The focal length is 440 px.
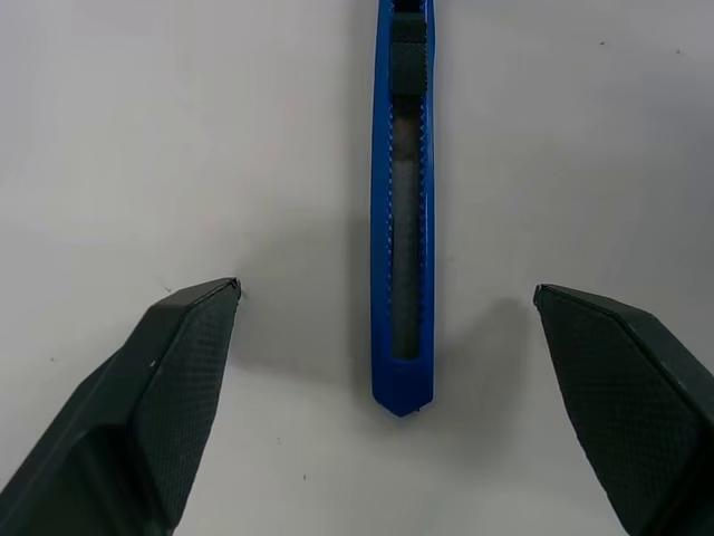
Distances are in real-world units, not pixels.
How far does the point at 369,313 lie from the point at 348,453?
0.033m

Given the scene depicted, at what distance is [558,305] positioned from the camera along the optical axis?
0.091m

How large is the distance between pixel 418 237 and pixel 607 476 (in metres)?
0.059

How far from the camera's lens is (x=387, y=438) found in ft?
0.330

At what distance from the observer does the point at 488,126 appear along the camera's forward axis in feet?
0.357

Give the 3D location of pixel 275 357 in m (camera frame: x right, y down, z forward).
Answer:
(-0.019, 0.021, 0.103)

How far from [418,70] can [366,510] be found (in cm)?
10.4

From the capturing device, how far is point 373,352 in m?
0.100

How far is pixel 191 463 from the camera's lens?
0.241 feet

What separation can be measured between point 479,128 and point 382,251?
0.131 ft

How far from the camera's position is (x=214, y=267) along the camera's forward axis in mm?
106

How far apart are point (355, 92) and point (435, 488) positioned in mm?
97

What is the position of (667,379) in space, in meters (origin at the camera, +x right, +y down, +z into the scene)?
(0.045, 0.016, 0.062)

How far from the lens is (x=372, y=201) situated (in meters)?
0.104

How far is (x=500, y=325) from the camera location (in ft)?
0.342

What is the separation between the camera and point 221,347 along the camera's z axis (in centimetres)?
8.7

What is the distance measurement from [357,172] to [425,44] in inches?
1.41

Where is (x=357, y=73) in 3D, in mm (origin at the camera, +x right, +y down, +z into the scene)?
(0, -50, 111)
